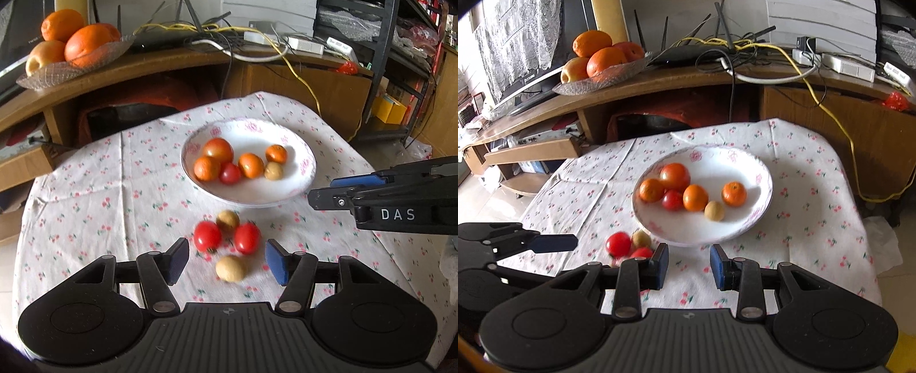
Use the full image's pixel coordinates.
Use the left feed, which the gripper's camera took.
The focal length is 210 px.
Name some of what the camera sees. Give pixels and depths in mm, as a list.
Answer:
- white plate [311,169]: 262 mm

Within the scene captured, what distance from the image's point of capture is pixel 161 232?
9.06 inches

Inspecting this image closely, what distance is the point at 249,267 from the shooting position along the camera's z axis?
0.208m

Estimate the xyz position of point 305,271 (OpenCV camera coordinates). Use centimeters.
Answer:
(3.3, 3.3, 8.2)

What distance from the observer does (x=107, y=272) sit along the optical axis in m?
0.074

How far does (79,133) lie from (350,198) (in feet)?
1.476

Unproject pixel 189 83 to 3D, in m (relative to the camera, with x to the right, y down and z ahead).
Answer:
(-0.097, -0.281, 0.487)

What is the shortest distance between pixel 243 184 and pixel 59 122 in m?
0.355

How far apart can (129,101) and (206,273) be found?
360 millimetres

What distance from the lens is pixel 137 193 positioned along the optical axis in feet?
0.877

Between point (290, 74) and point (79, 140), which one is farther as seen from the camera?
point (290, 74)

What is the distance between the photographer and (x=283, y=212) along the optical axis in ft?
0.839

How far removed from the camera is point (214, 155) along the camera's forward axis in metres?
0.264

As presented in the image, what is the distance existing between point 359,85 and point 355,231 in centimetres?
49.8

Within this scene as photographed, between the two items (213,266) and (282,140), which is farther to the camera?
(282,140)

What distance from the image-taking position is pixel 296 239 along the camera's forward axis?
0.757ft

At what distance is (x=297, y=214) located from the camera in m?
0.254

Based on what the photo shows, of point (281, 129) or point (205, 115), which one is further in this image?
point (205, 115)
